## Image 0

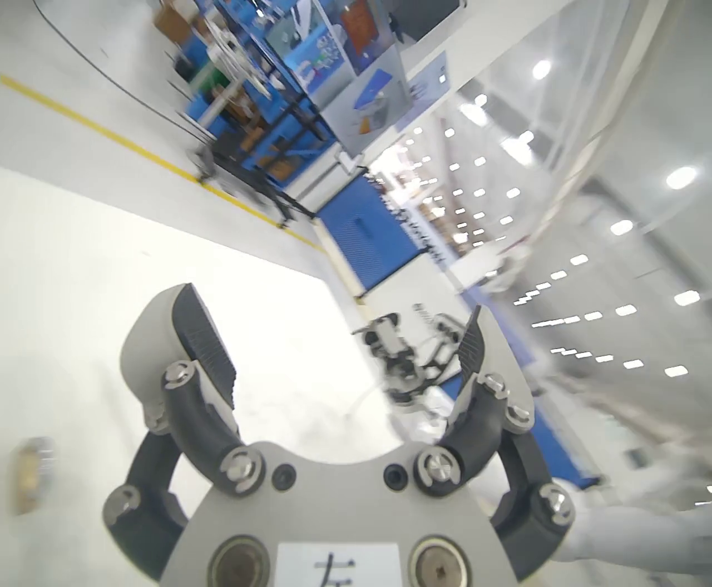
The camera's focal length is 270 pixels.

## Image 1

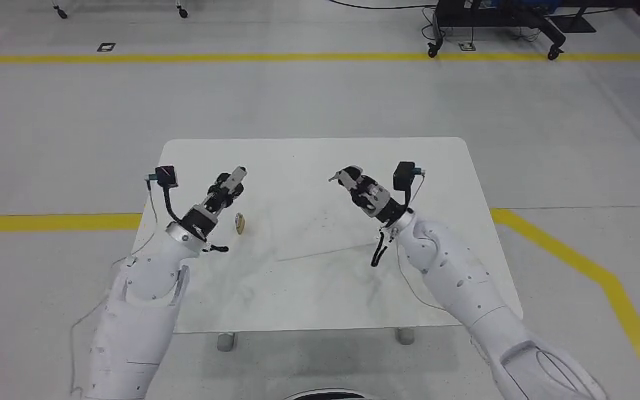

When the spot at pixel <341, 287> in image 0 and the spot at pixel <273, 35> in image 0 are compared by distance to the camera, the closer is the spot at pixel <273, 35> in image 0.
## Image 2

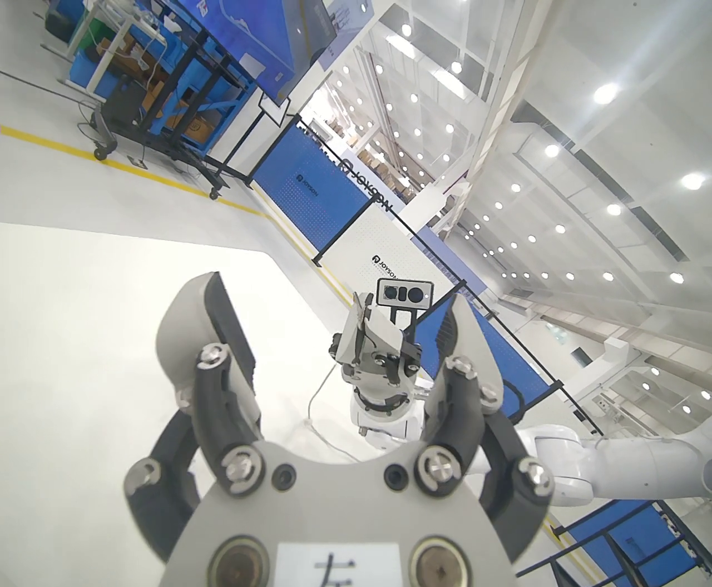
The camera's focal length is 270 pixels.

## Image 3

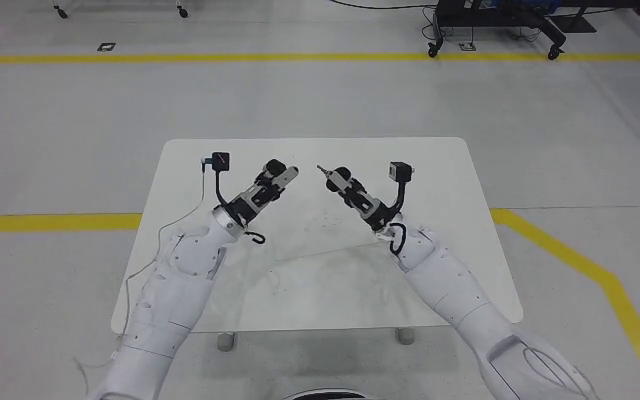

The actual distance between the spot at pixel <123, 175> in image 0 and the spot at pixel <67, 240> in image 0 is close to 4.8 feet.
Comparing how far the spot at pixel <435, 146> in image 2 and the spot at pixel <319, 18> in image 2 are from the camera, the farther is the spot at pixel <435, 146> in image 2.
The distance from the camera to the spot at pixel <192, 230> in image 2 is 5.9 feet.
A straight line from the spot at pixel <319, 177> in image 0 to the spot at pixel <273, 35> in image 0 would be 5.0 feet long.
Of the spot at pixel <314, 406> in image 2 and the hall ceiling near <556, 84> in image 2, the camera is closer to the spot at pixel <314, 406> in image 2.
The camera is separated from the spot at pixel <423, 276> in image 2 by 9.7 feet.
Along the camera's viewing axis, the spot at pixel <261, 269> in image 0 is 2.0 feet out.
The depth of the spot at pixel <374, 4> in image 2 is 8.1 feet.
